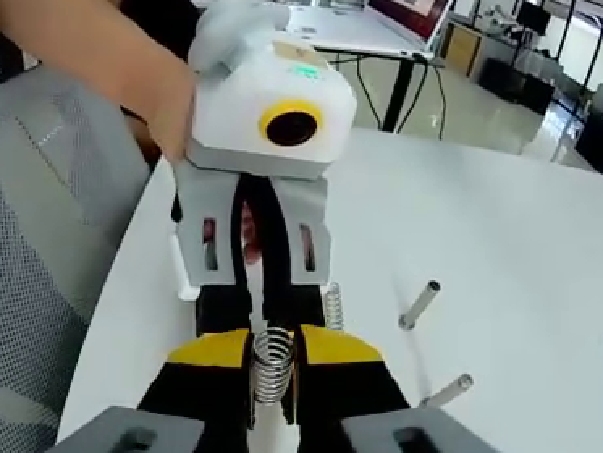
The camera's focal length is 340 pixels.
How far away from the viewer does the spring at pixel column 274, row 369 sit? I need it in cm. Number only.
12.2
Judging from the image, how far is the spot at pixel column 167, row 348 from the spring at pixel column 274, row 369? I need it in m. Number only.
0.153
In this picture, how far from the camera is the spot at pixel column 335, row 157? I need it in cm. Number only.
16.6
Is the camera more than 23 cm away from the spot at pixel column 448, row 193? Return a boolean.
true
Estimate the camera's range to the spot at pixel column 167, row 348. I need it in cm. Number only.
23.8
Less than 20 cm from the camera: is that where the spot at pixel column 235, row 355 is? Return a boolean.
true
